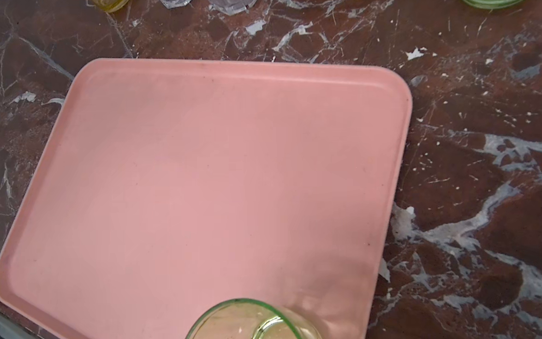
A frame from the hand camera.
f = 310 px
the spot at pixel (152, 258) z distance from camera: 28 cm.
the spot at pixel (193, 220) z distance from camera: 28 cm.
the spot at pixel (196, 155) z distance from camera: 30 cm.
